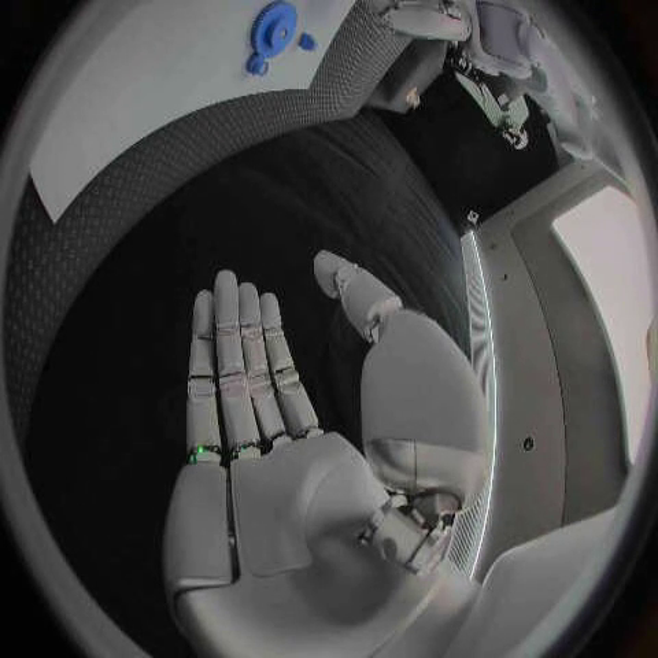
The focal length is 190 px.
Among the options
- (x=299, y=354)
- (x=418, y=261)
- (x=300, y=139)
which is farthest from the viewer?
(x=418, y=261)

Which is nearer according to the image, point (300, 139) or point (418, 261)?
point (300, 139)

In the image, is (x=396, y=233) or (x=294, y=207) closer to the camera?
(x=294, y=207)

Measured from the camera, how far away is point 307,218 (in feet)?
2.62

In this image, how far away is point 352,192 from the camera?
1069mm

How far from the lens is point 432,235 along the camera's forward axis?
1699mm

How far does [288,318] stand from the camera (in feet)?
2.04

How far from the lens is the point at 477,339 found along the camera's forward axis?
1682 millimetres

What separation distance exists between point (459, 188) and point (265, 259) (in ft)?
10.79

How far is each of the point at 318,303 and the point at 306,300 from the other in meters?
0.05

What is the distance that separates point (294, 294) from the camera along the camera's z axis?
0.66 meters

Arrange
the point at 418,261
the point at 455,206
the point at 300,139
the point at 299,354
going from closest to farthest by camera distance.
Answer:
the point at 299,354, the point at 300,139, the point at 418,261, the point at 455,206

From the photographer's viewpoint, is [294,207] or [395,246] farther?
[395,246]

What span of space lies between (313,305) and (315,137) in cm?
105.7

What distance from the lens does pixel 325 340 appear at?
0.68m

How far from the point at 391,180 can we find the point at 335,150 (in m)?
0.69

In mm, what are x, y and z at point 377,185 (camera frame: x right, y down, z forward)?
(435, -940, 1297)

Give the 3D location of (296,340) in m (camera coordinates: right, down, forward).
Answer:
(-0.092, 0.029, 0.619)

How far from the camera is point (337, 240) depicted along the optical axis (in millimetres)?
870

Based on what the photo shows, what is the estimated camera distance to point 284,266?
0.67 meters

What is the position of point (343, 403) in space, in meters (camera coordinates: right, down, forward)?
(0.070, 0.213, 0.647)

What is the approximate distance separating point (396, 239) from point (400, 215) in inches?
12.36

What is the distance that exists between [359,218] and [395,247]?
0.32 m
